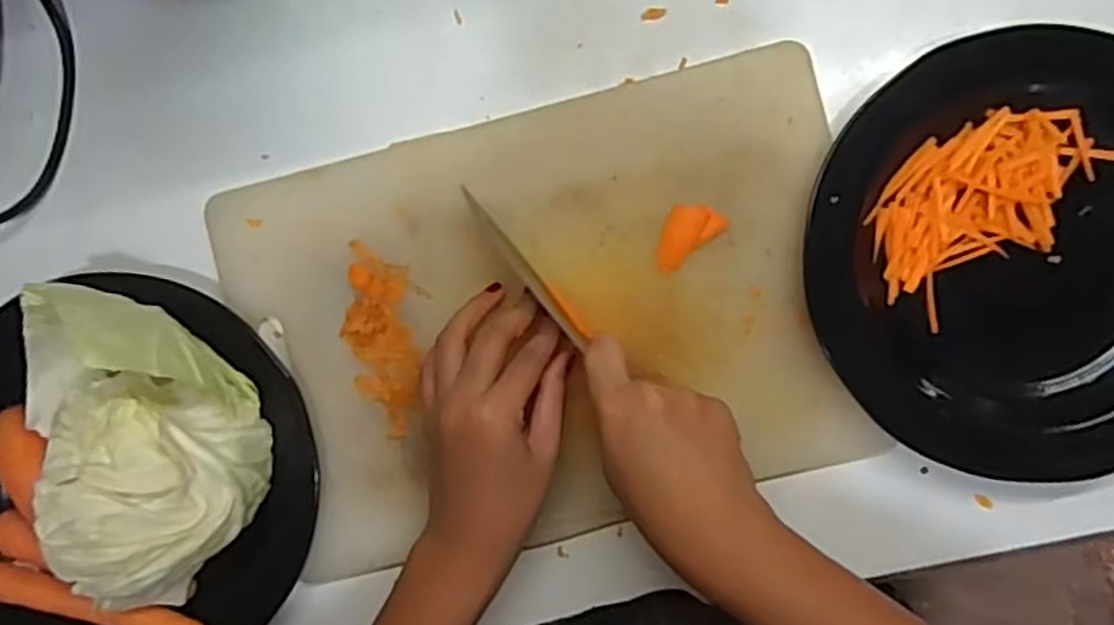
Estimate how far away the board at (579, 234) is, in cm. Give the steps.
Edge pixels: (224, 299), (831, 134)
Physical span ~ 35.1 cm
Span in the image = sqrt((831 - 224)**2 + (299 - 134)**2) = 629 px
Focal length ~ 790 px
Distance = focal length * physical span / span in the image = 790 * 35.1 / 629 = 44.1 cm
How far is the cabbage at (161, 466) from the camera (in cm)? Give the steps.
Edge pixels: (129, 297), (129, 610)
Physical span ~ 16.2 cm
Span in the image = 610 - 297 = 313 px
Distance = focal length * physical span / span in the image = 790 * 16.2 / 313 = 40.9 cm
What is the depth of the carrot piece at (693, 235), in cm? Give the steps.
Edge pixels: (659, 270), (724, 216)
Physical span ~ 4.6 cm
Span in the image = sqrt((724 - 659)**2 + (270 - 216)**2) = 85 px
Distance = focal length * physical span / span in the image = 790 * 4.6 / 85 = 42.8 cm
